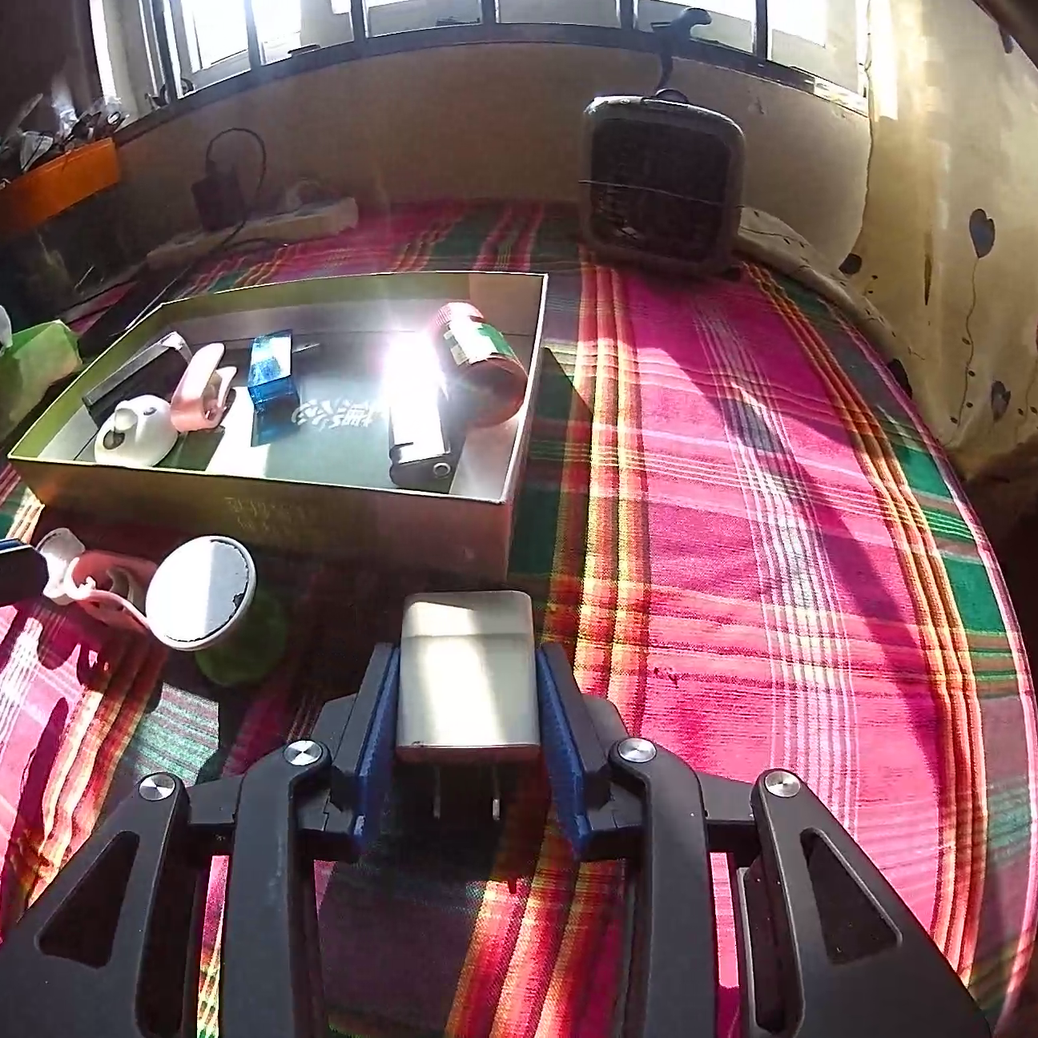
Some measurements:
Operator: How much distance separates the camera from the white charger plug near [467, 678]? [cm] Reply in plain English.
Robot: Somewhere near 11.0 centimeters.
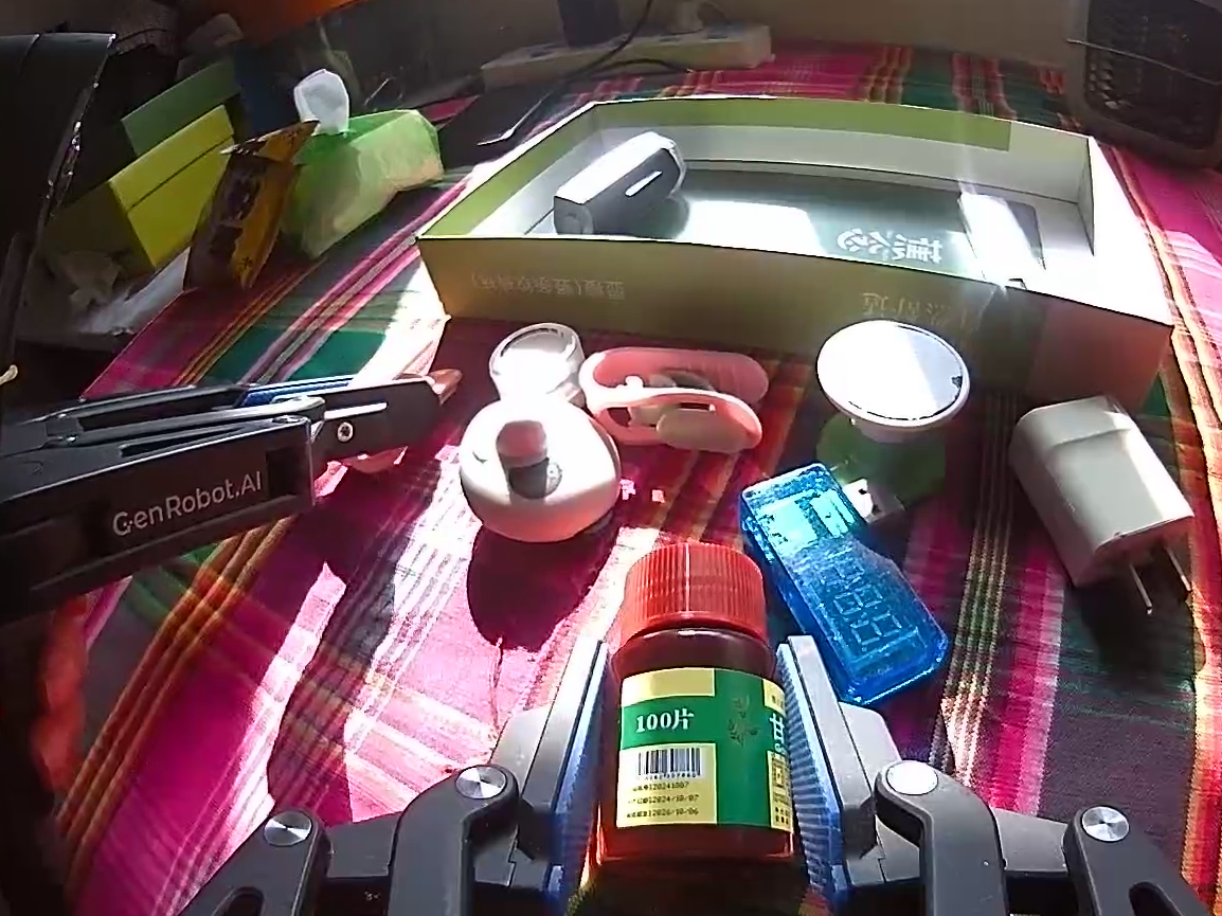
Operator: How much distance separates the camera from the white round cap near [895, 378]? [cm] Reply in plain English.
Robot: Somewhere near 13.5 centimeters.
